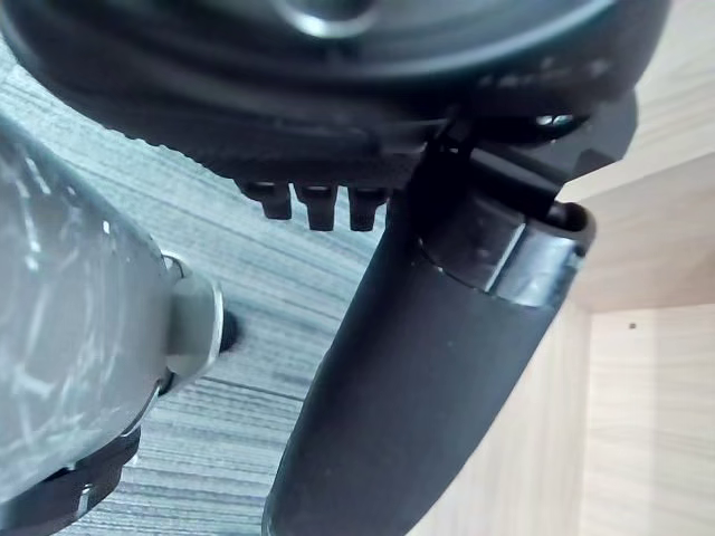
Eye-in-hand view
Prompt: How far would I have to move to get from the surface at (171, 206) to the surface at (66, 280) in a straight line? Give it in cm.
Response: 39.3 centimetres

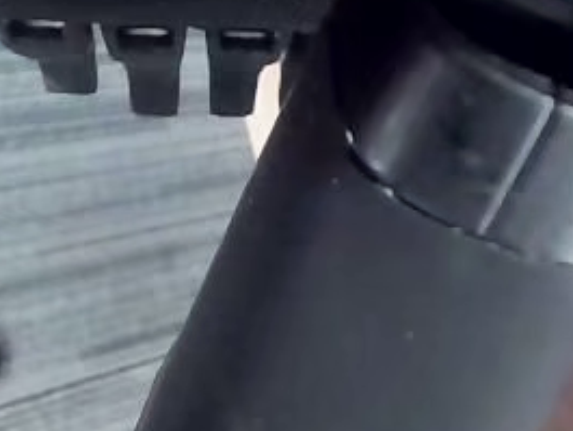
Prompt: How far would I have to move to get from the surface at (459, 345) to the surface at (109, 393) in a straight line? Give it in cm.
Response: 58.5 centimetres

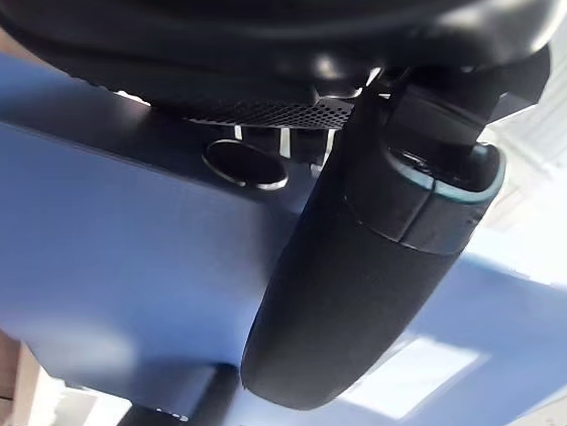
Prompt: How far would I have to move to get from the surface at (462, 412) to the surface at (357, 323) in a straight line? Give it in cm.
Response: 19.2 centimetres

